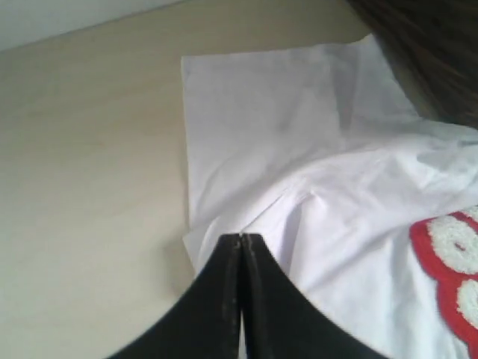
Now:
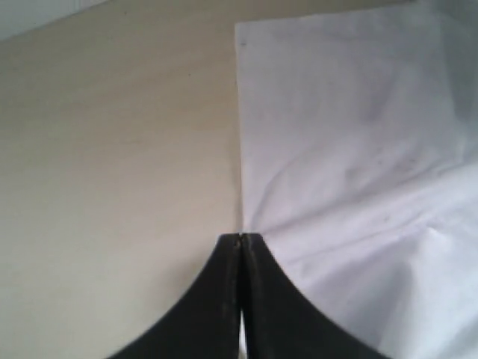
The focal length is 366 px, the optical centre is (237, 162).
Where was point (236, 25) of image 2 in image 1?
[182, 57]
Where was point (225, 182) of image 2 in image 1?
[175, 177]
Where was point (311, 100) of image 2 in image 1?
[240, 115]
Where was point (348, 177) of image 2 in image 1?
[266, 170]
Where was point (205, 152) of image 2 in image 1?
[159, 156]
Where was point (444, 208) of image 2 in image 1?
[330, 188]
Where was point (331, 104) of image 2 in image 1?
[254, 118]
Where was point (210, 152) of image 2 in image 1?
[163, 156]
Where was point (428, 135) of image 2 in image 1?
[321, 139]
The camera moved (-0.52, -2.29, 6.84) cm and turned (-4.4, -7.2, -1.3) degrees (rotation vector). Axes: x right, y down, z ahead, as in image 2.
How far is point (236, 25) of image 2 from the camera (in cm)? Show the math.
In image 1: (182, 57)
Lens distortion: small
Without the rotation = (182, 57) rotated by (4.4, 7.2, 1.3) degrees = (230, 26)
Disparity in x = 230 - 236 = -6 px, too small to triangulate
Depth by eye ~ 27.1 cm
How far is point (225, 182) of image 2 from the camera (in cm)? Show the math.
In image 1: (175, 177)
Lens distortion: small
Without the rotation = (175, 177) rotated by (4.4, 7.2, 1.3) degrees = (222, 148)
Disparity in y = 148 - 182 = -34 px
Pixels from centre = 148 - 162 = -14 px
Depth = (focal length * move down - pixels from centre * move ahead) / disparity = (366 * (-2.29) - (-14) * 6.84) / (-34) = (-838.14 - (-95.76)) / (-34) = -742.38 / (-34) = 21.8 cm
